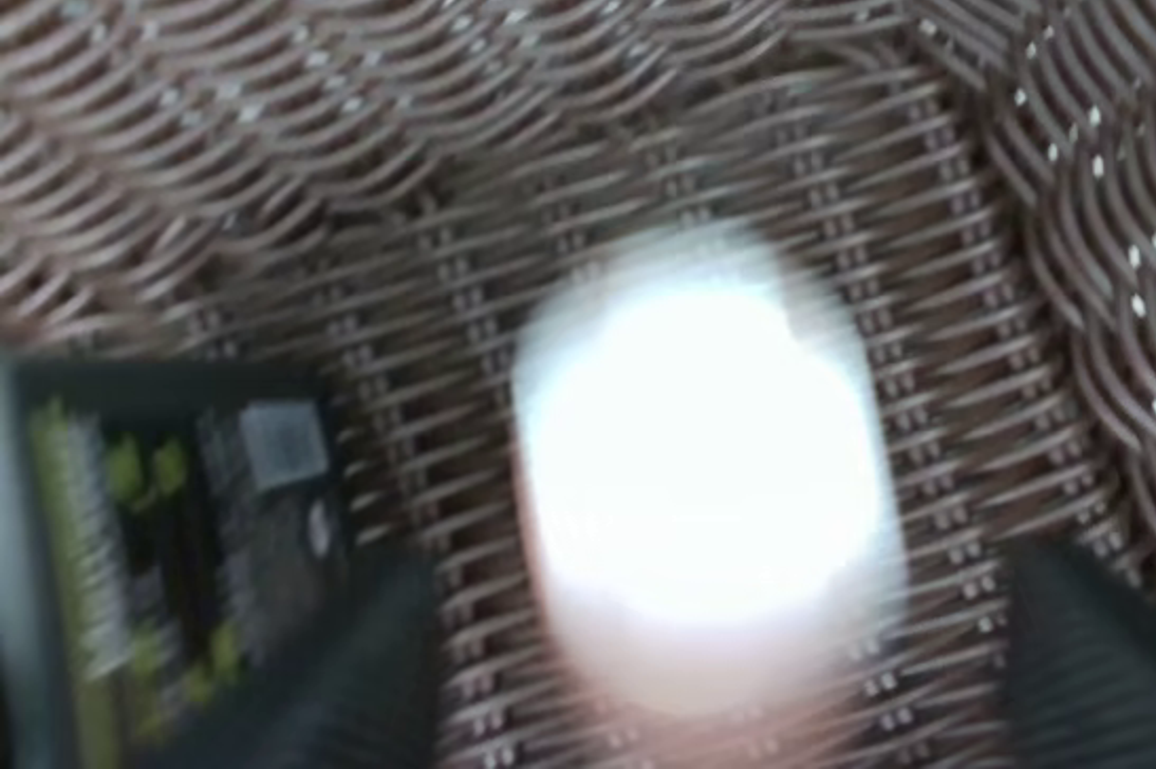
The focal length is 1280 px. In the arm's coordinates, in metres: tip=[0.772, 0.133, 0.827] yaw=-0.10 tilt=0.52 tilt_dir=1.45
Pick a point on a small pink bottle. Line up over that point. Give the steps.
Small pink bottle: pixel (706, 482)
Where the gripper would land: (700, 513)
Offset right in the picture ≈ 0.001 m
Offset up in the picture ≈ 0.005 m
Picture right, in the arm's axes = (cos(yaw), sin(yaw)) = (cos(-0.10), sin(-0.10)) = (0.995, -0.100)
Picture up, in the arm's axes = (-sin(yaw), cos(yaw)) = (0.100, 0.995)
Move = offset right × picture right + offset up × picture up = 0.001 × (0.995, -0.100) + 0.005 × (0.100, 0.995) = (0.001, 0.005) m
Goal = tip + move = (0.772, 0.133) + (0.001, 0.005) = (0.773, 0.138) m
Length of the move = √(0.001² + 0.005²) = 0.005 m
Already lined up (within 0.02 m)? 0.005 < 0.02, so yes
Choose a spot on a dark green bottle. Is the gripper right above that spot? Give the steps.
Dark green bottle: pixel (182, 548)
Where the gripper would land: (700, 513)
Offset right in the picture ≈ -0.059 m
Offset up in the picture ≈ 0.002 m
Picture right, in the arm's axes = (cos(yaw), sin(yaw)) = (cos(-0.10), sin(-0.10)) = (0.995, -0.100)
Picture up, in the arm's axes = (-sin(yaw), cos(yaw)) = (0.100, 0.995)
Move = offset right × picture right + offset up × picture up = -0.059 × (0.995, -0.100) + 0.002 × (0.100, 0.995) = (-0.059, 0.008) m
Goal = tip + move = (0.772, 0.133) + (-0.059, 0.008) = (0.713, 0.141) m
Length of the move = √((-0.059)² + 0.008²) = 0.060 m
Lined up (within 0.02 m)? 0.060 ≥ 0.02, so no
